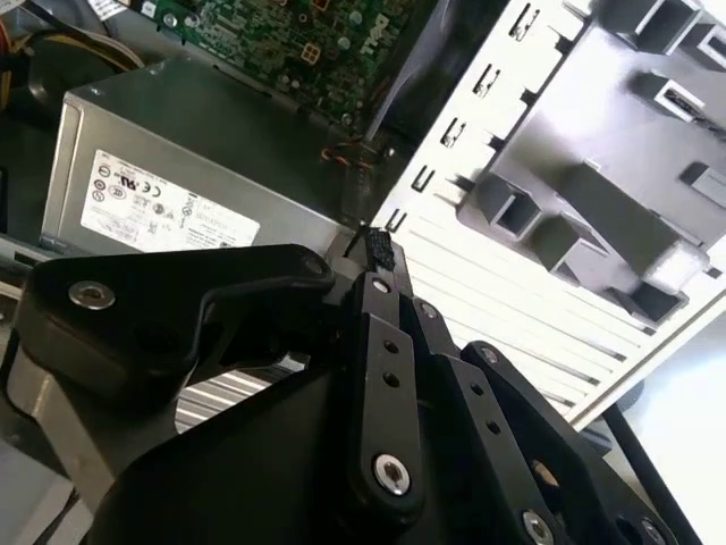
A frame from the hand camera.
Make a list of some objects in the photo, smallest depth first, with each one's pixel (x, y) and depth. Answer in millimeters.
silver power supply unit: [171, 154], 199 mm
green circuit board: [330, 57], 303 mm
black cable: [646, 471], 1460 mm

